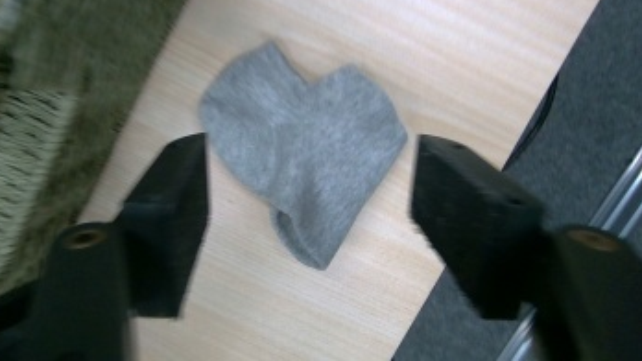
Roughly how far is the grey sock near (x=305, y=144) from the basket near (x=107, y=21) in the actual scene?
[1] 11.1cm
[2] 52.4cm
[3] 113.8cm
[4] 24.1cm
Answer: 1
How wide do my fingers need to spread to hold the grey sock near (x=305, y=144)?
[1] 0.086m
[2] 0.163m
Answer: 1
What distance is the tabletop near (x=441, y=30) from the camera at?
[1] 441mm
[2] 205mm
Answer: 2
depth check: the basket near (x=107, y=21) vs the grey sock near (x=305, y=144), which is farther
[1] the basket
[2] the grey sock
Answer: 2
